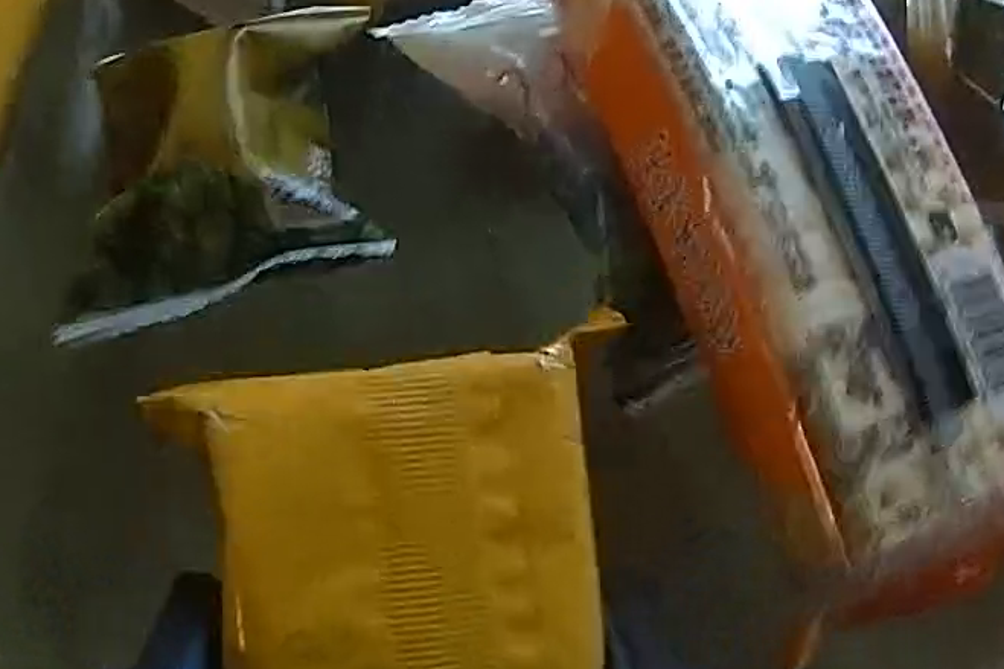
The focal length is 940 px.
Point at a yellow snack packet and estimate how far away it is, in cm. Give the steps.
Pixel: (413, 605)
Edge pixels: (225, 668), (600, 626)
Size in the image = √((600 - 225)² + (668 - 626)²) = 377 px
Actual size ≈ 4.3 cm
Depth = focal length × actual size / size in the image = 940 × 4.3 / 377 = 10.7 cm
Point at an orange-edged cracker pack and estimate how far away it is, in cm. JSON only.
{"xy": [811, 214], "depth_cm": 12.2}
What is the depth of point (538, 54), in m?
0.147
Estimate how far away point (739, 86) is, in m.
0.126
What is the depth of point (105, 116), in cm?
15.3
